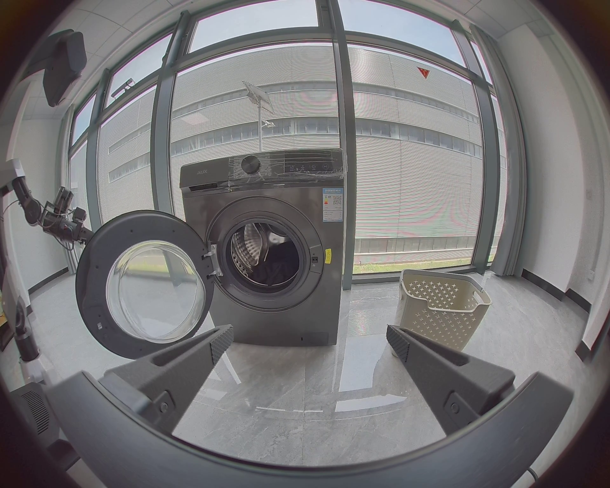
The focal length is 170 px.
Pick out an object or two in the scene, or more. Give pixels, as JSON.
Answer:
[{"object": "white wall", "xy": [560, 190]}]

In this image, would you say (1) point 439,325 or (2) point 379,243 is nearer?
(1) point 439,325

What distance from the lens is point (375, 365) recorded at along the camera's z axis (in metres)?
0.581

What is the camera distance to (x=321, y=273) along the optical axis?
1.927ft

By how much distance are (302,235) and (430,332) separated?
62.6 cm

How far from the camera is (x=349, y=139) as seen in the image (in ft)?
2.920

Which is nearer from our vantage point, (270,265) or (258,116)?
(270,265)

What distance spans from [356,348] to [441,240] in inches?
47.64

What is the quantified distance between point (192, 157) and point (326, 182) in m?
1.220

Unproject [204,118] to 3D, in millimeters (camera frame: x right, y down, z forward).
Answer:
(-788, -975, 964)

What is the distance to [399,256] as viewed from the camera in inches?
50.20

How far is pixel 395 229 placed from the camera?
117.3 cm

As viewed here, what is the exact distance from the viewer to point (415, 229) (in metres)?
1.172

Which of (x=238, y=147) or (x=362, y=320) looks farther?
(x=238, y=147)

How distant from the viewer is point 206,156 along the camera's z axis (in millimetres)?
1063

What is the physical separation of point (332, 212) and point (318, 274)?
0.225 metres

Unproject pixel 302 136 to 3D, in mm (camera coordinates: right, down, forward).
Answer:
(-23, -747, 1024)

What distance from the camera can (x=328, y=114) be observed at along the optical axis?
0.972 m
